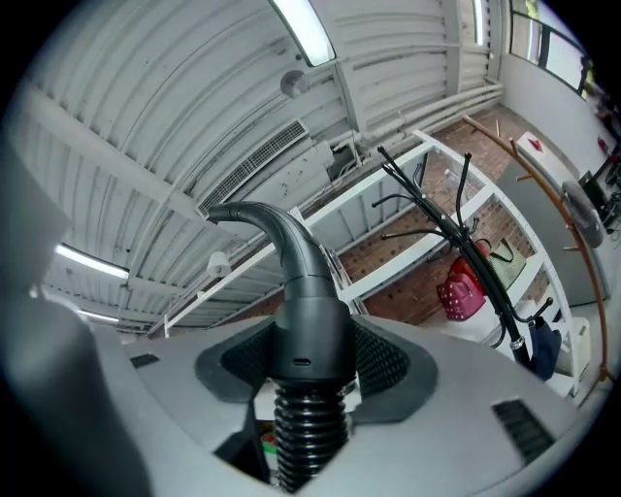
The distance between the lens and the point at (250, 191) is 52.9 in.
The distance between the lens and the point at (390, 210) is 44.0 in.
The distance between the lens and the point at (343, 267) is 51.4 in.
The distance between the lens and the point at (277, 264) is 42.4 in.
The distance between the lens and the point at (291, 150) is 46.8 in.
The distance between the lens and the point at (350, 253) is 52.2 in.
